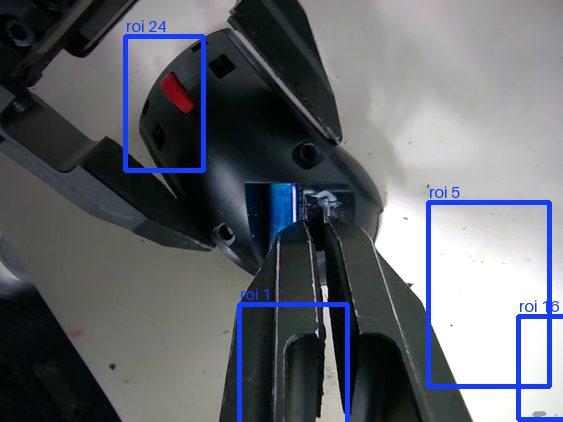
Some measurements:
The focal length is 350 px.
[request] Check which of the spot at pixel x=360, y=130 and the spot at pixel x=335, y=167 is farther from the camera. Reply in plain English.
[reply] Probably the spot at pixel x=360, y=130.
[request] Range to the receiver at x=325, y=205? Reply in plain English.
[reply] It's 4.6 in away.
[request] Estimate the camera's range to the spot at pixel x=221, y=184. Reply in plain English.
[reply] Close to 4.9 in.
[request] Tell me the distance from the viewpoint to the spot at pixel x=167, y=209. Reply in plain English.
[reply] About 4.5 in.
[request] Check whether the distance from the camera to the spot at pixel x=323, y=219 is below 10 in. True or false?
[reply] True
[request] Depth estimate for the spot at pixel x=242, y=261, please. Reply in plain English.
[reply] Approximately 5.0 in.
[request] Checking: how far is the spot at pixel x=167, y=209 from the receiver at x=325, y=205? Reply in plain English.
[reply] About 2.1 in, straight-line.
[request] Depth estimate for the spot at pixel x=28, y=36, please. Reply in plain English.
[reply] Roughly 3.4 in.
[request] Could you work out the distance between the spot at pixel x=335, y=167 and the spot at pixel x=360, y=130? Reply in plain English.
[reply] 1.3 in or so.
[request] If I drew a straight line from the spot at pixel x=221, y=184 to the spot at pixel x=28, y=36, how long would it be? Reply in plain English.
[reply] I get 2.6 in.
